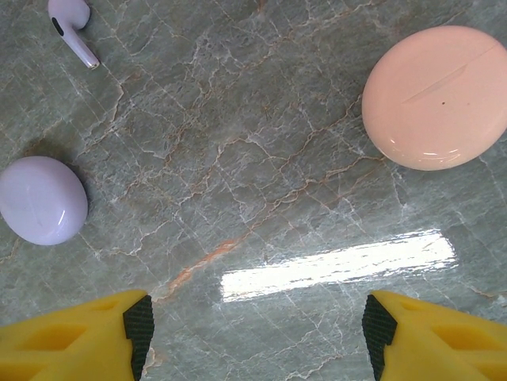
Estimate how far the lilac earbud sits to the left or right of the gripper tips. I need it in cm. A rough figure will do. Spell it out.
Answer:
Left: eight centimetres.
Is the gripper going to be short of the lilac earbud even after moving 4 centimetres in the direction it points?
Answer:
Yes.
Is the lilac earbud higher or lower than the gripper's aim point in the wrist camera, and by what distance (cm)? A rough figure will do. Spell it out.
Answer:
Up: eight centimetres.
